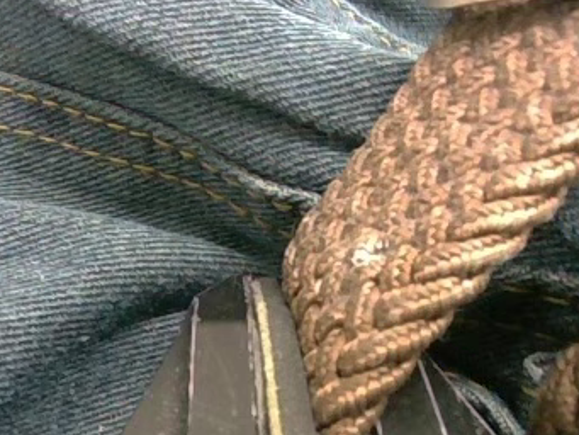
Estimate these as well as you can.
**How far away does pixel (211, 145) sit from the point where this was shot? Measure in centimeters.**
9.6 cm

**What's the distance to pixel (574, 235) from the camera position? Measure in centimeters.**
7.8 cm

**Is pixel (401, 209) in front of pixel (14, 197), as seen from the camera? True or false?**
true

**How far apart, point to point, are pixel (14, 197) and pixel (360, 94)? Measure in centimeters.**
5.3 cm

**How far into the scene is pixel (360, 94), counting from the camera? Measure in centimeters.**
8.9 cm

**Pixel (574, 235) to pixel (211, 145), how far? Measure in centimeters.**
4.9 cm

